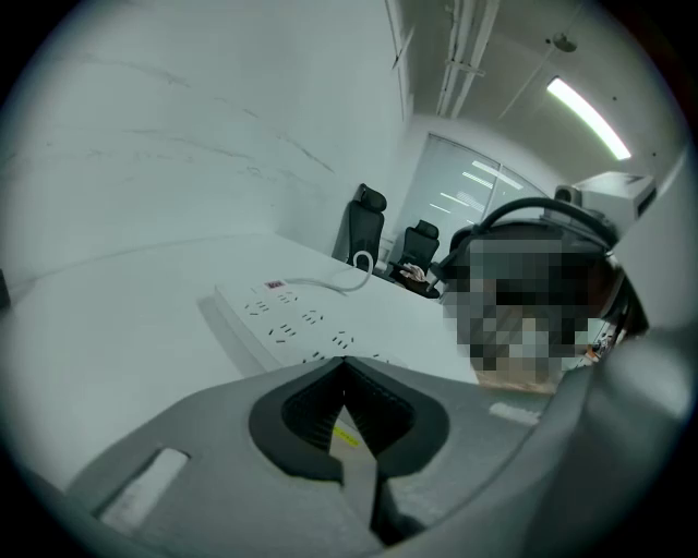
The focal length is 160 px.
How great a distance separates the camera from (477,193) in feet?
5.857

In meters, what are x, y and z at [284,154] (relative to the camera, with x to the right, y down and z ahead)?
(-0.193, -0.376, 0.415)

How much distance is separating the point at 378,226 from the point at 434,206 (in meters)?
1.210

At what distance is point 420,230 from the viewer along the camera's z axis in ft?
6.502

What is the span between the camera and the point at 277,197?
48.4 cm

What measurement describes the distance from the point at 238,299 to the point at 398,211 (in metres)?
2.367

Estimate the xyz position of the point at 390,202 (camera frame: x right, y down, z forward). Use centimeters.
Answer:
(60.9, -105.1, 214.8)

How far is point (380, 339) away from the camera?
0.739 feet

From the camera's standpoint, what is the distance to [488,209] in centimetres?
179.4

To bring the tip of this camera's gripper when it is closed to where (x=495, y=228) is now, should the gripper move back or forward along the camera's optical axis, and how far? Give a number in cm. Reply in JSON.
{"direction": "back", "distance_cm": 2.1}

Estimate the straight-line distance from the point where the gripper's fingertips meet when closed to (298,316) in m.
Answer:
0.086

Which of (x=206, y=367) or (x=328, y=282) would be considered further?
(x=328, y=282)

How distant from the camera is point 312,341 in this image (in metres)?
0.147

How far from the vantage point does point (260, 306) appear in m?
0.162

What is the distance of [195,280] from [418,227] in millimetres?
2218

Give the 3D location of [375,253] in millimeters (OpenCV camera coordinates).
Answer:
(255, -213, 1464)

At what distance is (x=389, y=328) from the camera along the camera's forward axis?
0.259 m

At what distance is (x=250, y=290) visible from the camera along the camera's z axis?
0.585ft

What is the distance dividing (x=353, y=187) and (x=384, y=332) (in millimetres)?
1052

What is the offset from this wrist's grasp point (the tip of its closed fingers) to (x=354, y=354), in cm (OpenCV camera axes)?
(-0.1, 2.1, 3.8)

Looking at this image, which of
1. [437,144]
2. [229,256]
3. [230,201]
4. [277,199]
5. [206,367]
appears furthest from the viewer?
[437,144]

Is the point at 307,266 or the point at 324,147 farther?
the point at 324,147

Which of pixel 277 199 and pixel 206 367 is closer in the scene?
pixel 206 367

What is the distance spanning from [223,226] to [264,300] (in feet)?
1.043

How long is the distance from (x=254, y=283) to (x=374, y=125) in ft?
4.177

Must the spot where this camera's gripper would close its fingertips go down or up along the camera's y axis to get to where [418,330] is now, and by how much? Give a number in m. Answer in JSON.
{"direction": "down", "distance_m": 0.045}

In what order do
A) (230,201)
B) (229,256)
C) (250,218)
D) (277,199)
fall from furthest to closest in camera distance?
(277,199) → (250,218) → (230,201) → (229,256)
